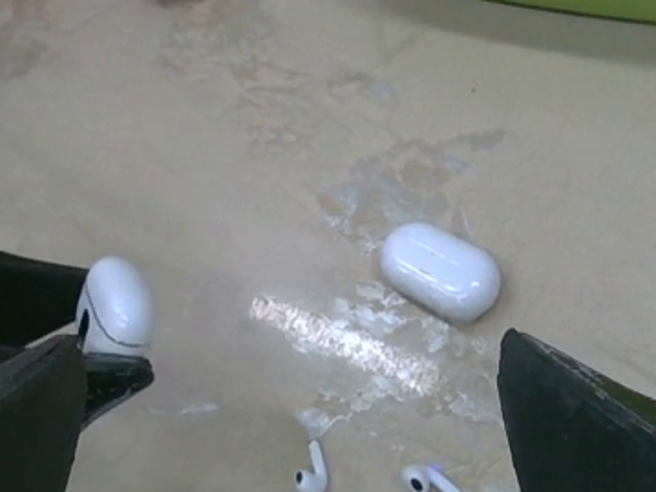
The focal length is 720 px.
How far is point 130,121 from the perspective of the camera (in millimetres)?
524

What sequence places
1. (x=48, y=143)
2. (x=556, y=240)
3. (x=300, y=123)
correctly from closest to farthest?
(x=556, y=240) < (x=300, y=123) < (x=48, y=143)

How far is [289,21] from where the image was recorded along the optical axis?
0.513 meters

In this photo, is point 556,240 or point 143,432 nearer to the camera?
point 556,240

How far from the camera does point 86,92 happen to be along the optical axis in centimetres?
55.3

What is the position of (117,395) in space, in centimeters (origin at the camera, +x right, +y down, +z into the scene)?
(-8.3, 5.9, 27.9)

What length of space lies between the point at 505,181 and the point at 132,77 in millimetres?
296

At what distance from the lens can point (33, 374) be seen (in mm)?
117

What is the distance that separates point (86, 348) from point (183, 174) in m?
0.222

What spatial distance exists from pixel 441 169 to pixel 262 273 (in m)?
0.123

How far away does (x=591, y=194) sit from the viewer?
39.0cm

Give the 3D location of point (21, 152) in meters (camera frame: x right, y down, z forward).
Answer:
(-0.239, -0.073, 0.549)

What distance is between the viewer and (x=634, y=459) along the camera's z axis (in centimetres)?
9.0

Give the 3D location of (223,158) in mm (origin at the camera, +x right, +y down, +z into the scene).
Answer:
(-70, -59, 481)

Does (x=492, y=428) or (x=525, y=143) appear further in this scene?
(x=525, y=143)

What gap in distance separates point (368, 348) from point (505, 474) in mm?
96

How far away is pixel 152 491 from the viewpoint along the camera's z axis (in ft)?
1.308

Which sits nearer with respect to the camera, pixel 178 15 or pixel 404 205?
pixel 404 205

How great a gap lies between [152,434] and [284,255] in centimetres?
13.1

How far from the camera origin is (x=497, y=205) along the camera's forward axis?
0.404 m

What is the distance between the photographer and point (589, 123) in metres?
0.407

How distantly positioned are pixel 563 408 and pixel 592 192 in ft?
0.986

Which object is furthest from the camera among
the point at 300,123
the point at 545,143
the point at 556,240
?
the point at 300,123
